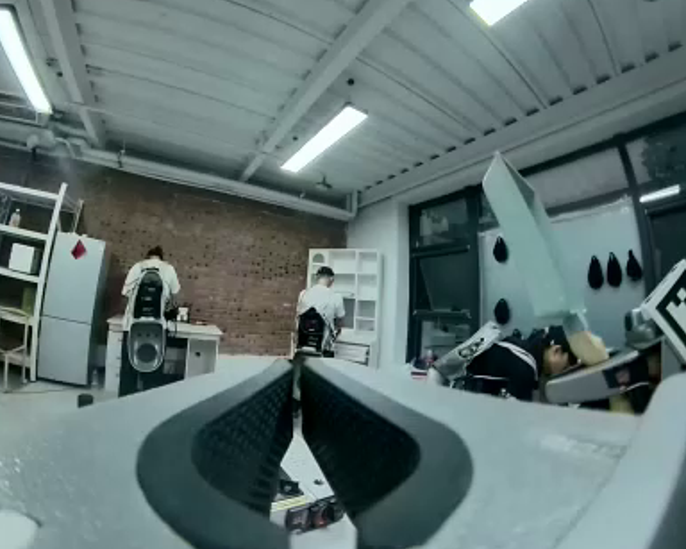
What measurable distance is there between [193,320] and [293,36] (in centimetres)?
347.9

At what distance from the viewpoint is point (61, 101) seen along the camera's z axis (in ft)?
4.94

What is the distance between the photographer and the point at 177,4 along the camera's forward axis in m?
1.03

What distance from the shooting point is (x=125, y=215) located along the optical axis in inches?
110.34

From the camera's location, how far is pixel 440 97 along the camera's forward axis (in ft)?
7.00

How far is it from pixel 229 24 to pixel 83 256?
2653 millimetres

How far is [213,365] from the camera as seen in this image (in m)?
3.08

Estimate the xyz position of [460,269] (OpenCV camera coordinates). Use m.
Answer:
(1.544, -0.042, 3.517)

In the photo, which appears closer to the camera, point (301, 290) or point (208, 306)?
point (208, 306)

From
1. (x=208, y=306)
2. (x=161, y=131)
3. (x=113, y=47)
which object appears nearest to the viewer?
(x=113, y=47)

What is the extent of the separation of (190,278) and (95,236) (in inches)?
54.59

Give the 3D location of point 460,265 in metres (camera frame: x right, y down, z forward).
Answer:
(1.545, -0.088, 3.515)

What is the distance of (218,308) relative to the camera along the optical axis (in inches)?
139.98

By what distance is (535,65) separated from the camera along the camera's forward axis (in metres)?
1.61

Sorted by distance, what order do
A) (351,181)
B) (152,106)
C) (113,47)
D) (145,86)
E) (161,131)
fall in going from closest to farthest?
(113,47) → (145,86) → (152,106) → (161,131) → (351,181)

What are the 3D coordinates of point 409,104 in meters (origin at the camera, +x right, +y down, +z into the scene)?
(0.688, -1.584, 2.251)

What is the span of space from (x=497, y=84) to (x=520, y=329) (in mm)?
2494

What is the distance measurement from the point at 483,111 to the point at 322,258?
112.71 inches

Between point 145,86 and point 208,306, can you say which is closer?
point 145,86

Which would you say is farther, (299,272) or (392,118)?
(299,272)

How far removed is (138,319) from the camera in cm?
208.7

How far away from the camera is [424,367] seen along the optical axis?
3678mm

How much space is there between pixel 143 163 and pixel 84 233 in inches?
48.06
